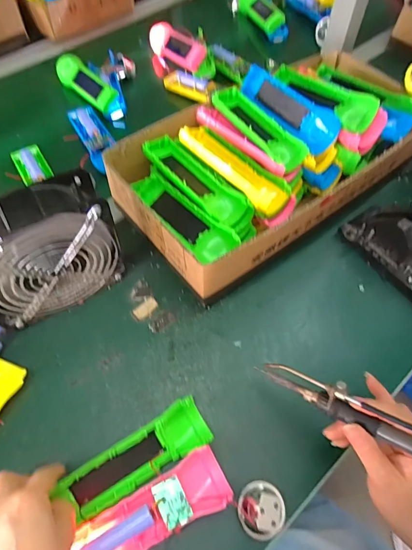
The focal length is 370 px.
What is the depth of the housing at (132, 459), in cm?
35.0
